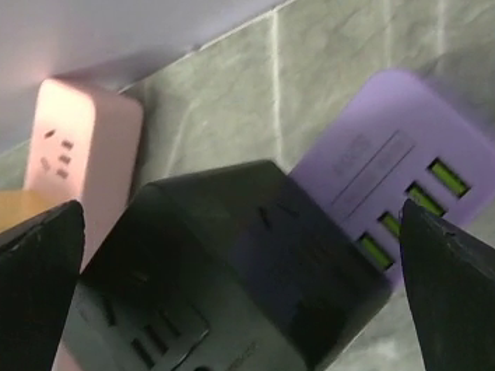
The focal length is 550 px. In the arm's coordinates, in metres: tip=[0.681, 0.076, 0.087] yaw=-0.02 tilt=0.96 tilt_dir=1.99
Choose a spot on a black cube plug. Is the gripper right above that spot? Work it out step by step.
Black cube plug: pixel (220, 305)
Where the gripper would land: (238, 216)
Gap right in the picture: about 0.013 m (as if seen from straight overhead; perspective puts the point's pixel left of the landing spot)
Gap up in the picture: about -0.015 m
Picture right, in the arm's axes = (cos(yaw), sin(yaw)) = (cos(-0.02), sin(-0.02)) = (1.000, -0.020)
Picture up, in the arm's axes = (-sin(yaw), cos(yaw)) = (0.020, 1.000)
Move = gap right * picture right + gap up * picture up = 0.013 * (1.000, -0.020) + (-0.015) * (0.020, 1.000) = (0.013, -0.015) m
New position = tip + move = (0.681, 0.076) + (0.013, -0.015) = (0.694, 0.061) m
Distance to move = sqrt(0.013^2 + (-0.015)^2) = 0.01985 m
Lined up (within 0.02 m)? 0.01985 < 0.02, so yes
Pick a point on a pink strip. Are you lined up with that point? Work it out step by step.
Pink strip: pixel (87, 144)
Where the gripper would land: (238, 216)
Gap right in the picture: about -0.093 m
Gap up in the picture: about 0.017 m
Picture right, in the arm's axes = (cos(yaw), sin(yaw)) = (cos(-0.02), sin(-0.02)) = (1.000, -0.020)
Picture up, in the arm's axes = (-sin(yaw), cos(yaw)) = (0.020, 1.000)
Move = gap right * picture right + gap up * picture up = -0.093 * (1.000, -0.020) + 0.017 * (0.020, 1.000) = (-0.093, 0.019) m
New position = tip + move = (0.681, 0.076) + (-0.093, 0.019) = (0.588, 0.095) m
Distance to move = sqrt((-0.093)^2 + 0.019^2) = 0.095 m
Lined up (within 0.02 m)? 0.095 >= 0.02, so no
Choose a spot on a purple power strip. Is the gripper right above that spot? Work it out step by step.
Purple power strip: pixel (409, 158)
Where the gripper would land: (238, 216)
Gap right in the picture: about 0.036 m
Gap up in the picture: about 0.015 m
Picture right, in the arm's axes = (cos(yaw), sin(yaw)) = (cos(-0.02), sin(-0.02)) = (1.000, -0.020)
Picture up, in the arm's axes = (-sin(yaw), cos(yaw)) = (0.020, 1.000)
Move = gap right * picture right + gap up * picture up = 0.036 * (1.000, -0.020) + 0.015 * (0.020, 1.000) = (0.036, 0.014) m
New position = tip + move = (0.681, 0.076) + (0.036, 0.014) = (0.717, 0.090) m
Distance to move = sqrt(0.036^2 + 0.014^2) = 0.039 m
Lined up (within 0.02 m)? 0.039 >= 0.02, so no
